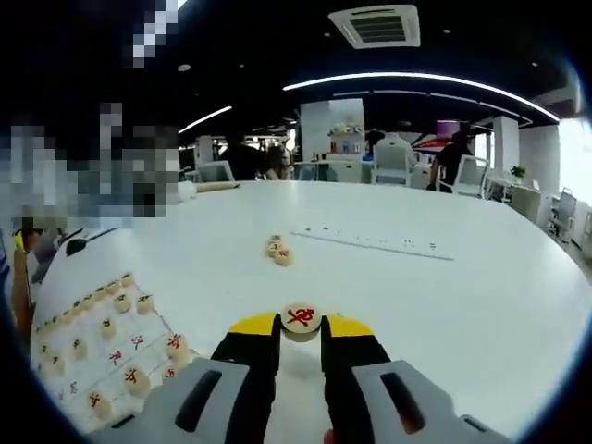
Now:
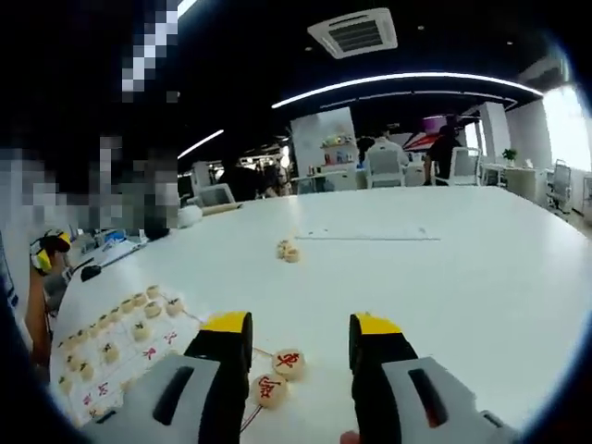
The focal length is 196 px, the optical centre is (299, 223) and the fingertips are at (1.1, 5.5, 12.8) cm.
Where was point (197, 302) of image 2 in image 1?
[170, 302]
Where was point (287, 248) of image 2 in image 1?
[278, 247]
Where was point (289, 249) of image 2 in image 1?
[281, 249]
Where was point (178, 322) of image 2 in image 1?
[147, 324]
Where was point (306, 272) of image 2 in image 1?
[298, 281]
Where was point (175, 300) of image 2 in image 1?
[146, 296]
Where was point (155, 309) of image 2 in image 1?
[125, 304]
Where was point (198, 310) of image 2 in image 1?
[168, 313]
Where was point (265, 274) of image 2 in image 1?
[249, 274]
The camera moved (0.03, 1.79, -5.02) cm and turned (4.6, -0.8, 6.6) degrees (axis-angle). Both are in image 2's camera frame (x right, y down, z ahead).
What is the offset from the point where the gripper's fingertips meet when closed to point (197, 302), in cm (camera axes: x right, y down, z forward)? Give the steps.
Match in image 1: (170, 302)
Lens distortion: too large to triangulate
Depth ~ 22.9 cm
Right of the camera ~ -14.2 cm
Down from the camera ~ 11.0 cm
Offset = (right, down, depth) - fingertips = (-14.2, 11.0, 22.9) - (1.1, 5.5, 12.8) = (-15.3, 5.5, 10.1) cm
Between the fingers? no
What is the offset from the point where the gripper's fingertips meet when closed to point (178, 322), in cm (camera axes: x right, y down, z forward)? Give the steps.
Match in image 1: (147, 324)
Lens distortion: too large to triangulate
Depth ~ 18.7 cm
Right of the camera ~ -15.1 cm
Down from the camera ~ 12.4 cm
Offset = (right, down, depth) - fingertips = (-15.1, 12.4, 18.7) - (1.1, 5.5, 12.8) = (-16.2, 6.9, 5.9) cm
Between the fingers? no
